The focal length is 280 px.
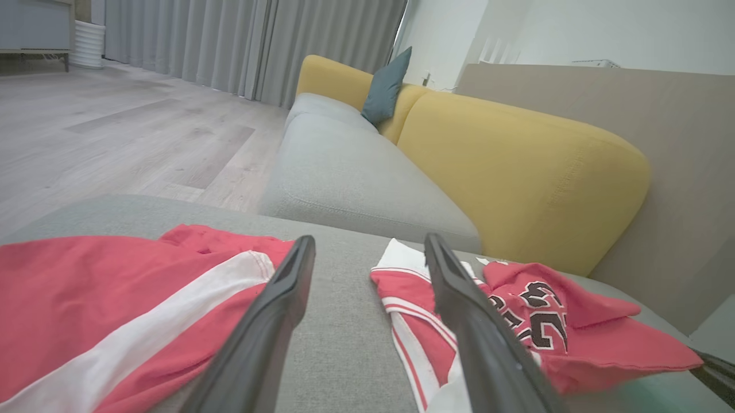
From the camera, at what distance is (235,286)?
232 millimetres

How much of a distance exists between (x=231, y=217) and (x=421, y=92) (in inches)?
59.97

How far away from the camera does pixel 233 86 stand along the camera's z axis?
3.221m

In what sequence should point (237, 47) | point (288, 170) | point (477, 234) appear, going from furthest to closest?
point (237, 47), point (477, 234), point (288, 170)

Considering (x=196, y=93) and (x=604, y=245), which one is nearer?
(x=604, y=245)

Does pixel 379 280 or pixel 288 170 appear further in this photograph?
pixel 288 170

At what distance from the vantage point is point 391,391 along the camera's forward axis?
0.724 ft

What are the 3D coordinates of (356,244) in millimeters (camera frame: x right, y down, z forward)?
(-17, 38, 419)

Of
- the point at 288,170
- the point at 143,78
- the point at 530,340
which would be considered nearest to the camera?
the point at 530,340

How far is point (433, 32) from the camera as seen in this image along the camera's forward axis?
225.8 centimetres

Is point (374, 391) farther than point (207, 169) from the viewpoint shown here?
No

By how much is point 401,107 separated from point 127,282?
5.568ft

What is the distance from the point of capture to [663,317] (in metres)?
0.631

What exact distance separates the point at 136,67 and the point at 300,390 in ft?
13.487

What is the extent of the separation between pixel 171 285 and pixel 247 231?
0.157 metres

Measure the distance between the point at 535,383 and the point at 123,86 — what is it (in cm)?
302.9

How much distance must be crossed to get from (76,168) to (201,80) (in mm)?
2694

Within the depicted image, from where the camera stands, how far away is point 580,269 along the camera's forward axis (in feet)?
2.473

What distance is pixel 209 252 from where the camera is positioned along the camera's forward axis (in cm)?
27.0

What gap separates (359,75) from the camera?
2.624 meters

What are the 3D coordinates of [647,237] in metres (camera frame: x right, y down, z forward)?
(0.717, 0.049, 0.689)

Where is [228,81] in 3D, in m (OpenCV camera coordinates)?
(-1.608, -1.593, 3.187)

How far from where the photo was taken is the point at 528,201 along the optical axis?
0.686 metres
